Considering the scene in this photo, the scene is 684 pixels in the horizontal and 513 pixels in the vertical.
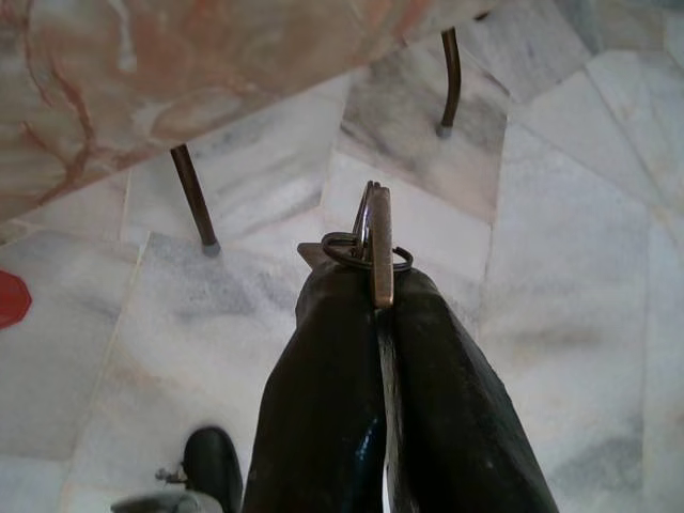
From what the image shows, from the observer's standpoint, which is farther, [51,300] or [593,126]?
[593,126]

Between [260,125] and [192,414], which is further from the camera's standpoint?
[260,125]

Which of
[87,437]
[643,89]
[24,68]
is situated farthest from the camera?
[643,89]

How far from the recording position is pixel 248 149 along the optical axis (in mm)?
741

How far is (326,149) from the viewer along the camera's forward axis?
77.0 centimetres

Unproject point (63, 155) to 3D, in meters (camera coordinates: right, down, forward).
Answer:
(-0.251, -0.086, 0.389)

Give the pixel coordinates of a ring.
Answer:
(340, 255)

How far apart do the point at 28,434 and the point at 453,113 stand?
83.0 cm

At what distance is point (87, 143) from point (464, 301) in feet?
1.960

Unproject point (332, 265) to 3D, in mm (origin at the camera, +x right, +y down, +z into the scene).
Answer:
(-1, 3, 82)

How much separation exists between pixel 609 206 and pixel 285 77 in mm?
659

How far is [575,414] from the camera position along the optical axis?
2.340 feet

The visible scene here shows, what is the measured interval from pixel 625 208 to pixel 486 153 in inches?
10.98

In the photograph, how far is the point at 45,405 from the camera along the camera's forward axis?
0.592m

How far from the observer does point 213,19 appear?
1.144 ft

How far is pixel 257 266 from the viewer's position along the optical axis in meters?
0.692

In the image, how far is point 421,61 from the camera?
2.825 feet

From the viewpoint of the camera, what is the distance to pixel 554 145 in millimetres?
812
